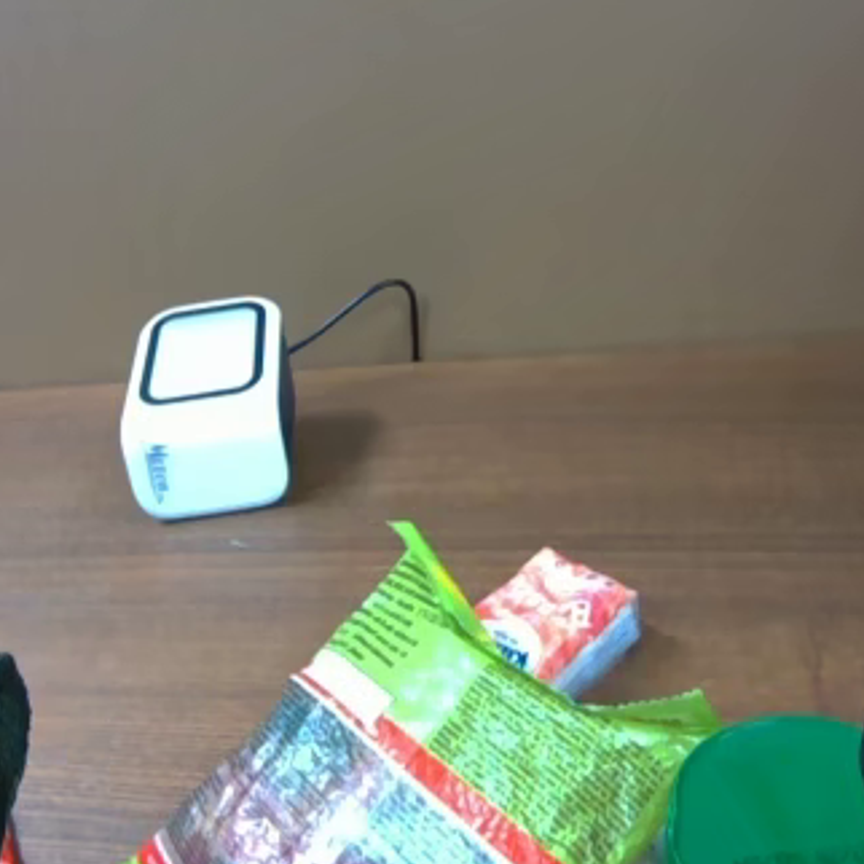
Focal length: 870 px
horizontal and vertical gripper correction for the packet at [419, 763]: Left by 1 centimetre, down by 14 centimetres.
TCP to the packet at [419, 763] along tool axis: 12 centimetres.
